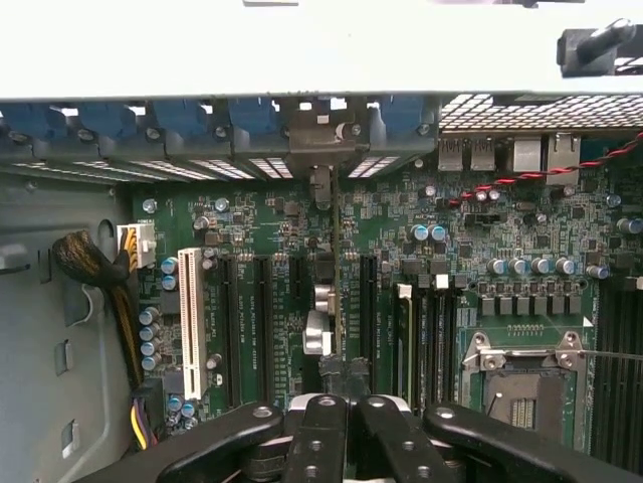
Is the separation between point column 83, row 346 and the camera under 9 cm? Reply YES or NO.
NO

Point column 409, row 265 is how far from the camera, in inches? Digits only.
9.0

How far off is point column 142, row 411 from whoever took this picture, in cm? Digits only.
21.1

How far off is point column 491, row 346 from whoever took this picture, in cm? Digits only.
23.7

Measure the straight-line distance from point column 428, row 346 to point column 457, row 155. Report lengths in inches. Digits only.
4.4

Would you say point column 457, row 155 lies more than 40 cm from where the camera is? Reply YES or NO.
NO

